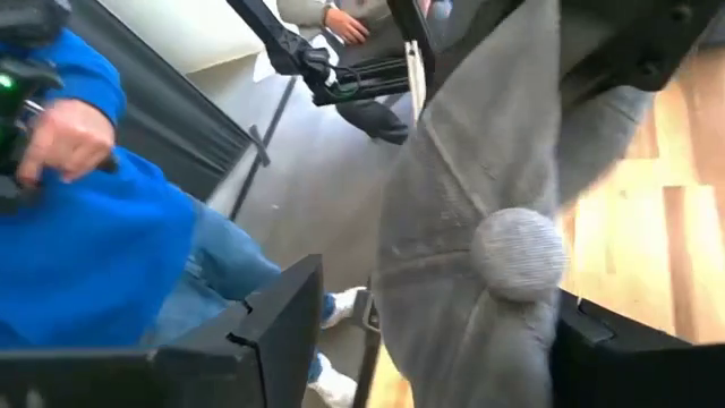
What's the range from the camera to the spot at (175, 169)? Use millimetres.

2097 millimetres

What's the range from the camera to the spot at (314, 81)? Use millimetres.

768 millimetres

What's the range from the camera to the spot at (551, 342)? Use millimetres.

67 millimetres

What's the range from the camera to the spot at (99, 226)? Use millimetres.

616 millimetres

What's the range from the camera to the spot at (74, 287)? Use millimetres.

601 millimetres

